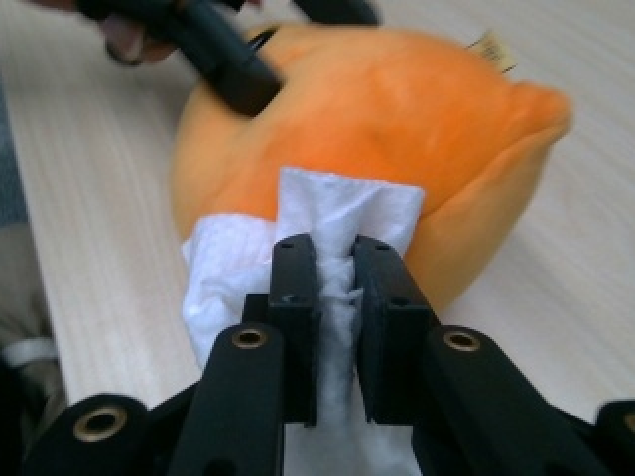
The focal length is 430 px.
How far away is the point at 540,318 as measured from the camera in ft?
0.608

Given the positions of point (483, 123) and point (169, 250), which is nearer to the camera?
point (483, 123)

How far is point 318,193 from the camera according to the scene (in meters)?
0.099

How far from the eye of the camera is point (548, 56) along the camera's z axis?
11.51 inches

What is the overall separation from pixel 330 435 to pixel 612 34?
0.347m

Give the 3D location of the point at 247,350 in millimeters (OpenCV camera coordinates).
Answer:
(-11, 17, 64)

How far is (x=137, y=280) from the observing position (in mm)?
191

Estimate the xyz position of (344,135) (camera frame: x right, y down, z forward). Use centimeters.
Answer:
(0.8, -3.0, 12.6)

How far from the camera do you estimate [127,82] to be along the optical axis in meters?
0.274

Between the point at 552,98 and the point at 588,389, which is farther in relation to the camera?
the point at 588,389

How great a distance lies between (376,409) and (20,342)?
267 millimetres

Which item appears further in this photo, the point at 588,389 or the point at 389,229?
the point at 588,389

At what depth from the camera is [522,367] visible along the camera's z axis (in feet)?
0.569

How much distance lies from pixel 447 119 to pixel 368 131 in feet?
0.077

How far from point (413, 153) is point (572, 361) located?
4.49 inches

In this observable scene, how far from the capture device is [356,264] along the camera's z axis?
9.6 cm

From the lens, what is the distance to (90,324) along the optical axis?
0.583 feet

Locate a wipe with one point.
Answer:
[344,211]
